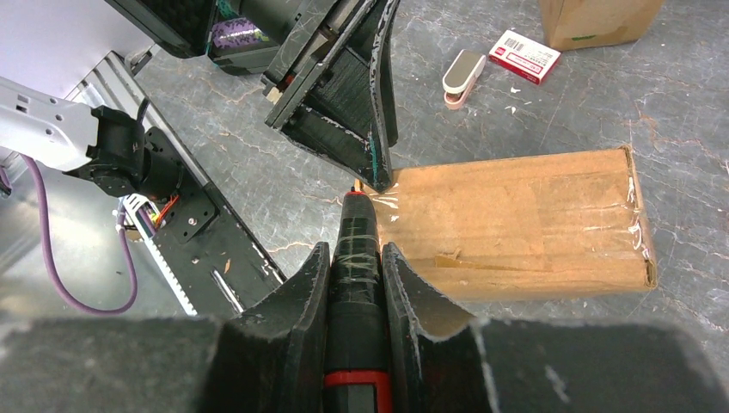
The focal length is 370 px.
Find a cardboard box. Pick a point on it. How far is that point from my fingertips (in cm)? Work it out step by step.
Where the fingertips would meet: pixel (358, 249), depth ≈ 15.0 cm
Cardboard box: pixel (523, 228), depth ≈ 21.3 cm
Forward = object depth − fingertip depth = 21.3 − 15.0 = 6.3 cm
Right of the fingertips ≈ 9.4 cm
Down from the fingertips ≈ -0.5 cm
Total distance = √(forward² + right² + down²) = √(6.3² + 9.4² + (-0.5)²) = 11.3 cm
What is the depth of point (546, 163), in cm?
22.1
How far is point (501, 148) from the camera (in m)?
0.420
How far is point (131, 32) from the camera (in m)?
0.659
